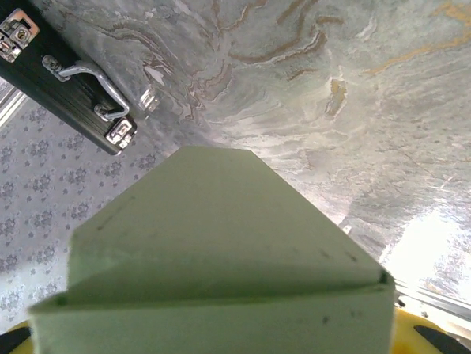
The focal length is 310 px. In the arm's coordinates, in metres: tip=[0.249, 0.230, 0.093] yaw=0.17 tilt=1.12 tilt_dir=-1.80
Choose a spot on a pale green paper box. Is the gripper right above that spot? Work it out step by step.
Pale green paper box: pixel (210, 264)
Spot straight below the gripper: (366, 97)
Error right in the image ≈ -0.009 m
Error up in the image ≈ 0.040 m, ignoring height (the point only appears below the landing spot because of the viewpoint)
Image right, in the arm's axes = (cos(yaw), sin(yaw)) = (cos(0.17), sin(0.17)) = (0.986, 0.169)
Image up, in the arm's axes = (-sin(yaw), cos(yaw)) = (-0.169, 0.986)
Move = error right × image right + error up × image up = -0.009 × (0.986, 0.169) + 0.040 × (-0.169, 0.986) = (-0.016, 0.038) m
Target = tip + move = (0.249, 0.230) + (-0.016, 0.038) = (0.233, 0.268) m
Length of the move = √((-0.016)² + 0.038²) = 0.041 m
Lined up (within 0.02 m)? 0.041 ≥ 0.02, so no
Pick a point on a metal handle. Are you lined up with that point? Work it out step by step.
Metal handle: pixel (62, 73)
Spot straight below the gripper: (366, 97)
Error right in the image ≈ -0.228 m
Error up in the image ≈ -0.186 m, ignoring height (the point only appears above the landing spot because of the viewpoint)
Image right, in the arm's axes = (cos(yaw), sin(yaw)) = (cos(0.17), sin(0.17)) = (0.986, 0.169)
Image up, in the arm's axes = (-sin(yaw), cos(yaw)) = (-0.169, 0.986)
Move = error right × image right + error up × image up = -0.228 × (0.986, 0.169) + (-0.186) × (-0.169, 0.986) = (-0.193, -0.222) m
Target = tip + move = (0.249, 0.230) + (-0.193, -0.222) = (0.056, 0.008) m
Length of the move = √((-0.193)² + (-0.222)²) = 0.294 m
Lined up (within 0.02 m)? 0.294 ≥ 0.02, so no
